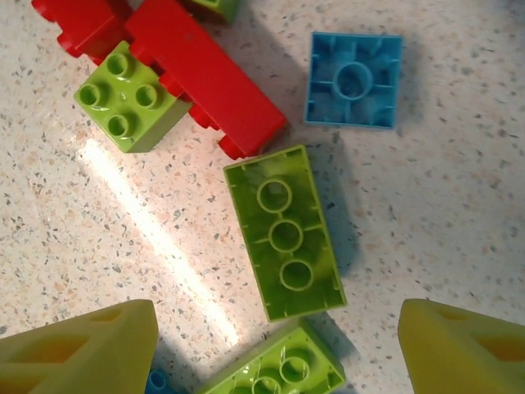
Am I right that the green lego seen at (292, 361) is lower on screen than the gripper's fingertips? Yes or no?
Yes.
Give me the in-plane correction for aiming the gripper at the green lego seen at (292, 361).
The offset is 0.8 centimetres to the right and 6.2 centimetres down.
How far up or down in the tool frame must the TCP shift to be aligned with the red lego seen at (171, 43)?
The TCP, moving up or down in the tool frame to center on the red lego seen at (171, 43), needs to go 6.6 centimetres up.
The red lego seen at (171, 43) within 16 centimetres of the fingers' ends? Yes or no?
Yes
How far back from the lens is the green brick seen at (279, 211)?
Roughly 12.8 centimetres from the viewpoint.
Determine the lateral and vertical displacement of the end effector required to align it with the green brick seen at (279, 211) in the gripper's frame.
Shift 0.1 centimetres to the right and 0.8 centimetres up.
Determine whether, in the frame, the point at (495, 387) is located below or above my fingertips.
The point at (495, 387) appears below the fingertips in the frame.
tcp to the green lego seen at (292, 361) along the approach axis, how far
3.2 centimetres.
